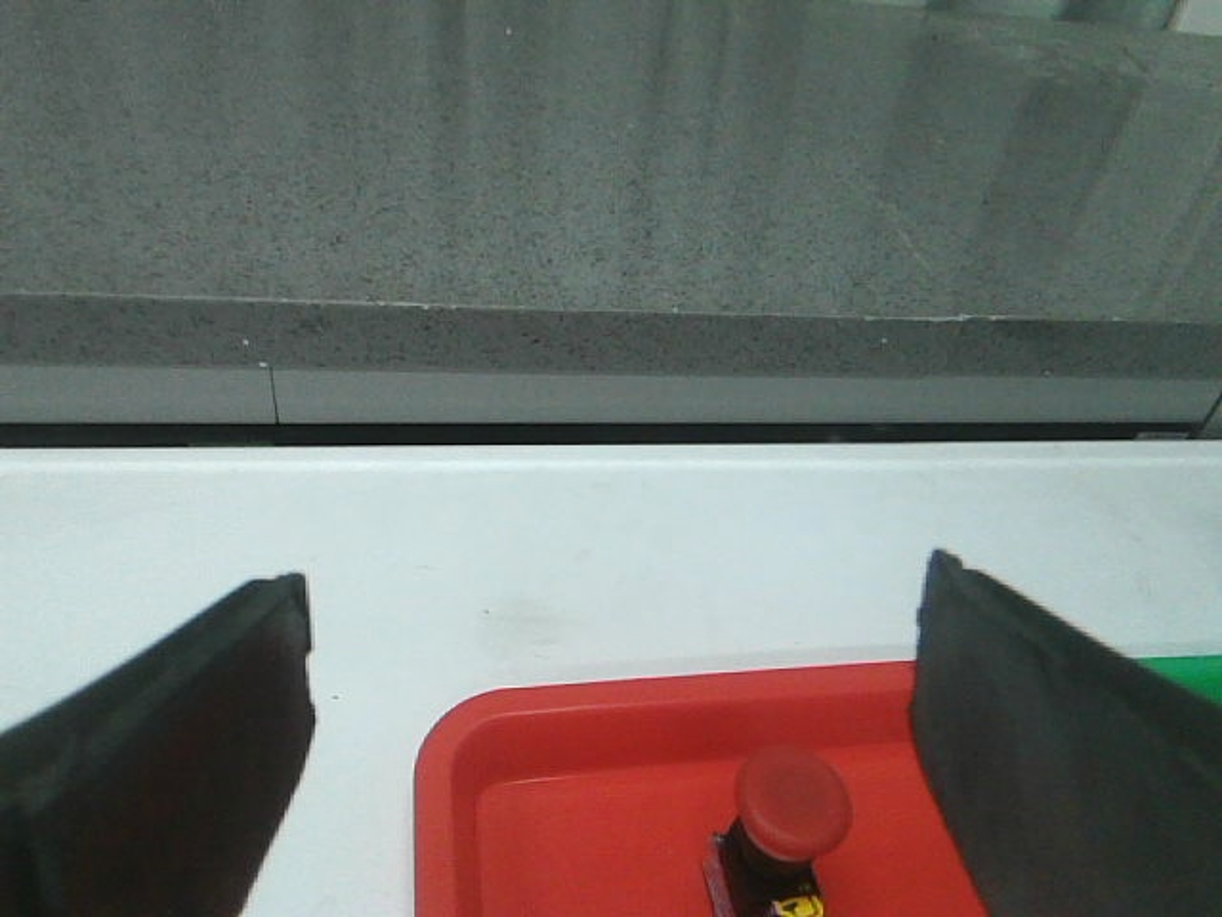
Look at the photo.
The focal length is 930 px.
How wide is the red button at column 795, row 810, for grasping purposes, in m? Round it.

0.04

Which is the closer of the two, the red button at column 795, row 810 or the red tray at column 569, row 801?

red button

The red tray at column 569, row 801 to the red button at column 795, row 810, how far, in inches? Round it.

4

